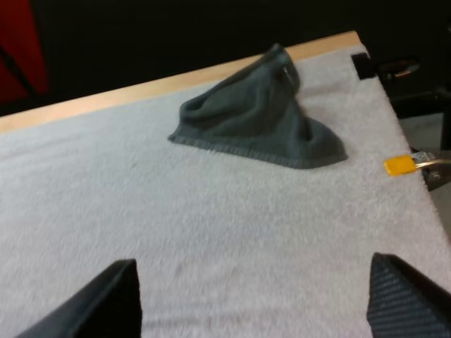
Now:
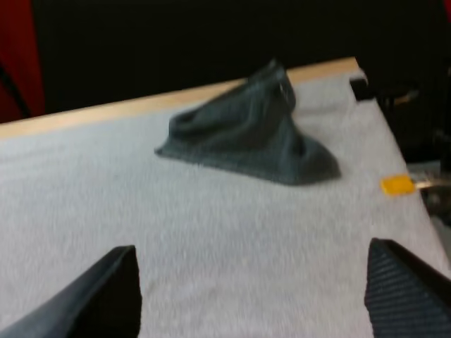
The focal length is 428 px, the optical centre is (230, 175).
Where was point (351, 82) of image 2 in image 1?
[354, 57]
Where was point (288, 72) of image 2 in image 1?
[291, 53]
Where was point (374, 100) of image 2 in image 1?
[376, 77]
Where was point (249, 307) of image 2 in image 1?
[269, 284]
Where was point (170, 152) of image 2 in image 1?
[183, 138]
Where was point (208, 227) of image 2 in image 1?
[225, 211]
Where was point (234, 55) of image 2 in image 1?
[234, 27]
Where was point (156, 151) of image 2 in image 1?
[170, 138]
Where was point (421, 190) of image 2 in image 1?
[422, 168]
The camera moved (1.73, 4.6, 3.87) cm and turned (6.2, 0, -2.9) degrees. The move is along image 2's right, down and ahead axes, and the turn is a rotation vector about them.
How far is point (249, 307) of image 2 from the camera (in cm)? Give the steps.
Match in image 1: (269, 284)
Lens distortion: small
With the camera's turn undone = (269, 284) rotated by (-6.2, 0, 2.9) degrees = (263, 337)
Parallax in y = 337 - 307 = 30 px
Pixels from centre = 337 - 175 = 162 px
Depth = (focal length × move down - pixels from centre × move ahead) / parallax = (428 × 4.6 - 162 × 3.87) / 30 = (1968.8 - 626.94) / 30 = 1341.86 / 30 = 44.7 cm
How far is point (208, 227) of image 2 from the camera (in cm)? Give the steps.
Match in image 1: (225, 211)
Lens distortion: small
With the camera's turn undone = (225, 211) rotated by (-6.2, 0, 2.9) degrees = (222, 258)
Parallax in y = 258 - 227 = 31 px
Pixels from centre = 258 - 175 = 83 px
Depth = (focal length × move down - pixels from centre × move ahead) / parallax = (428 × 4.6 - 83 × 3.87) / 31 = (1968.8 - 321.21) / 31 = 1647.59 / 31 = 53.1 cm
